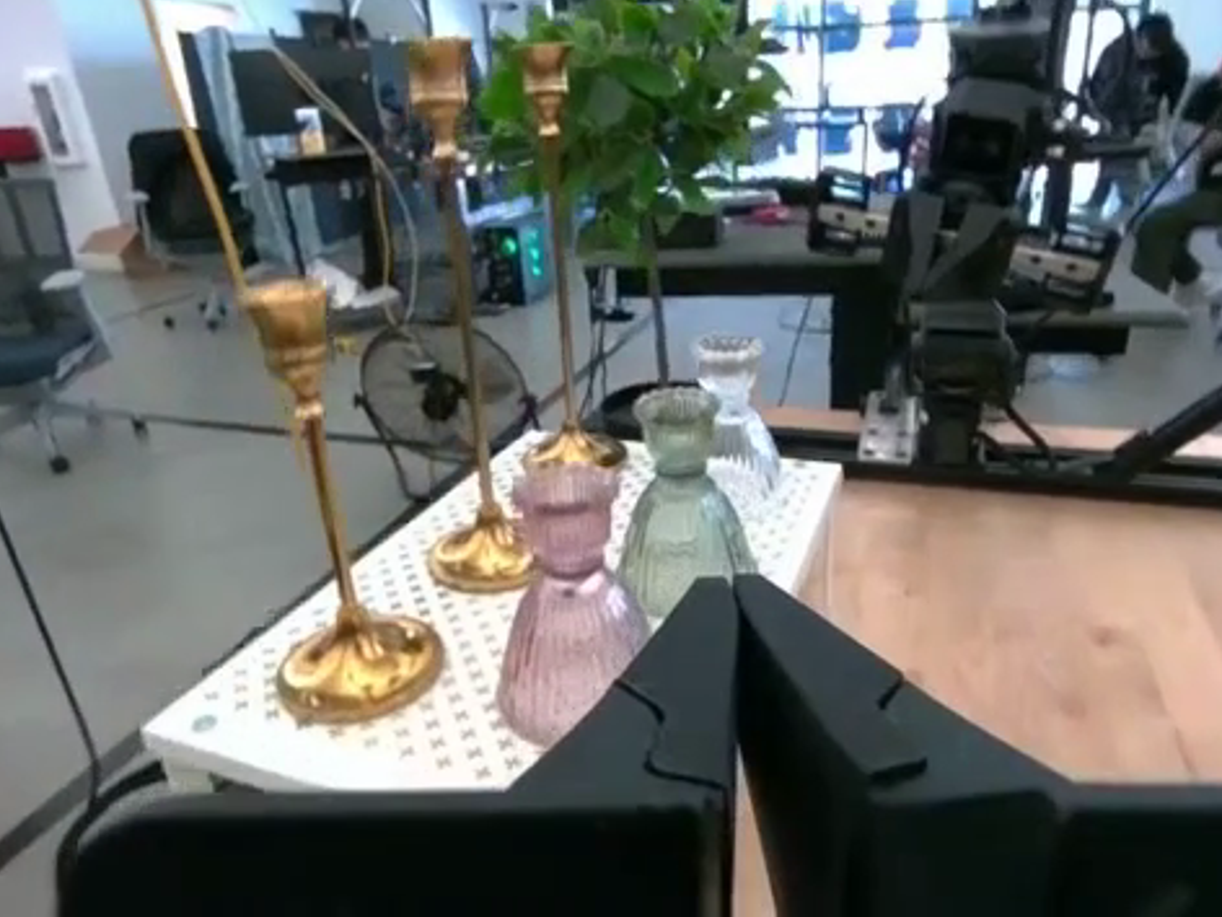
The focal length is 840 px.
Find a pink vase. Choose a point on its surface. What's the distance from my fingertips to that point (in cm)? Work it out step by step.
Where the fingertips would meet: at (721, 606), depth ~ 11.0 cm
Pink vase: at (581, 622), depth ~ 30.1 cm
Ahead = object depth - fingertip depth = 30.1 - 11.0 = 19.1 cm
Right of the fingertips ~ -3.3 cm
Down from the fingertips ~ 3.9 cm
Distance = sqrt(ahead**2 + right**2 + down**2) = sqrt(19.1**2 + (-3.3)**2 + 3.9**2) = 19.8 cm
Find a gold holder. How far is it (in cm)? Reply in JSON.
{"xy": [477, 558], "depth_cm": 41.2}
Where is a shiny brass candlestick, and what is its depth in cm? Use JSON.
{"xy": [363, 667], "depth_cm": 32.8}
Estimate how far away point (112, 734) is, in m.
1.788
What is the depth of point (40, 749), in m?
1.747
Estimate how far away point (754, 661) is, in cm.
8.5
